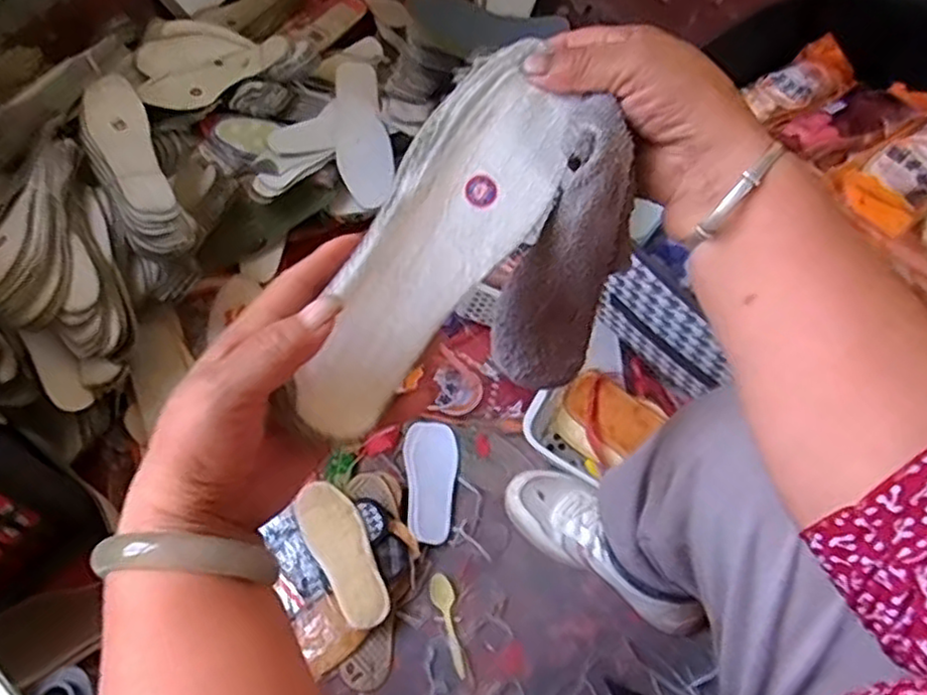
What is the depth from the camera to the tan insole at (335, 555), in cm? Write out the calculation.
Edge pixels: (311, 481), (374, 628)
Actual size across the line of sight ~ 17.2 cm
Size in pixels = sqrt((374 - 311)**2 + (628 - 481)**2) = 160 px
Focal length ~ 710 px
Depth = focal length * actual size / size in pixels = 710 * 17.2 / 160 = 76.3 cm
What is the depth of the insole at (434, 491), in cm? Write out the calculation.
Edge pixels: (432, 421), (432, 546)
Actual size across the line of sight ~ 14.9 cm
Size in pixels = 546 - 421 = 125 px
Depth = focal length * actual size / size in pixels = 710 * 14.9 / 125 = 84.6 cm
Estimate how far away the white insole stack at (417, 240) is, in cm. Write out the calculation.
Edge pixels: (542, 91), (304, 425)
Actual size across the line of sight ~ 20.1 cm
Size in pixels = sqrt((542 - 304)**2 + (425 - 91)**2) = 410 px
Depth = focal length * actual size / size in pixels = 710 * 20.1 / 410 = 34.8 cm
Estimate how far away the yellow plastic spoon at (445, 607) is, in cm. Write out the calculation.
Edge pixels: (439, 572), (461, 680)
Actual size across the line of sight ~ 12.0 cm
Size in pixels = sqrt((461 - 439)**2 + (680 - 572)**2) = 110 px
Depth = focal length * actual size / size in pixels = 710 * 12.0 / 110 = 77.5 cm
